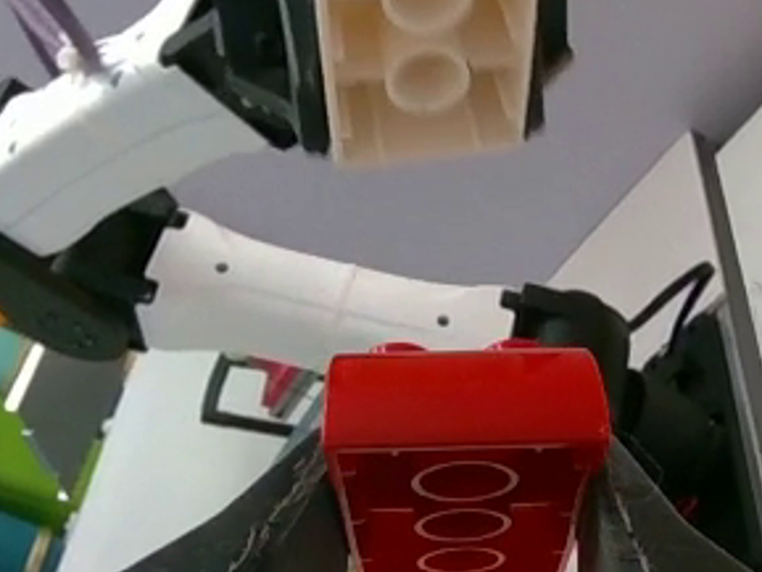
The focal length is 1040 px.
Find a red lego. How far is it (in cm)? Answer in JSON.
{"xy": [462, 457], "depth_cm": 12.1}
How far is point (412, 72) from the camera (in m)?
0.154
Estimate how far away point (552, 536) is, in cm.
14.3
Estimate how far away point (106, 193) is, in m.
0.460
